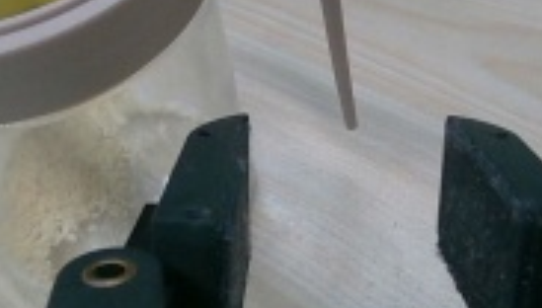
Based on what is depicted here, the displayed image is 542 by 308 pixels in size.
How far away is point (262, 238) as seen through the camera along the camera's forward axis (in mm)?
188

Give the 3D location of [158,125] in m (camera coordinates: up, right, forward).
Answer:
(0.006, -0.024, 0.141)

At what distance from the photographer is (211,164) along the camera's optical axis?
0.088 metres

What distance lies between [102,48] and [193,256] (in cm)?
5.5

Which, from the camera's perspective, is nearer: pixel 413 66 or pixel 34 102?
pixel 34 102

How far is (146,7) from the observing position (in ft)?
0.383

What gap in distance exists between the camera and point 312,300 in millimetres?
174

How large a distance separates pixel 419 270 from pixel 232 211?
110 mm

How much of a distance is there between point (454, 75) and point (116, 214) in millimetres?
126

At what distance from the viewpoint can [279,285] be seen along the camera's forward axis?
178 mm

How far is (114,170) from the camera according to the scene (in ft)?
0.468

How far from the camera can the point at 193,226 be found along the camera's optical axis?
0.074 m

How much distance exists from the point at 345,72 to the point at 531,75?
0.287 ft

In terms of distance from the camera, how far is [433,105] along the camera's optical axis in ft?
0.696

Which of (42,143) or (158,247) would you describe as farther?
(42,143)

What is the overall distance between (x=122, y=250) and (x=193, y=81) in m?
0.072

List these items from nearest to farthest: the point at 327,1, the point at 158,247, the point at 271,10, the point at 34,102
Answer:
1. the point at 158,247
2. the point at 34,102
3. the point at 327,1
4. the point at 271,10

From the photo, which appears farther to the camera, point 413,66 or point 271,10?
point 271,10

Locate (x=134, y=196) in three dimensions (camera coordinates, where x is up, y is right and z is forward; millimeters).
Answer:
(-10, -32, 152)

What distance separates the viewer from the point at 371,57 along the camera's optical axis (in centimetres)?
23.0

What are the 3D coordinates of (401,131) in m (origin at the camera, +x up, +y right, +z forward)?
(0.007, 0.042, 0.207)

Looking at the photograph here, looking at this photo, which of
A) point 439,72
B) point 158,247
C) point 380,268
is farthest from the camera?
point 439,72
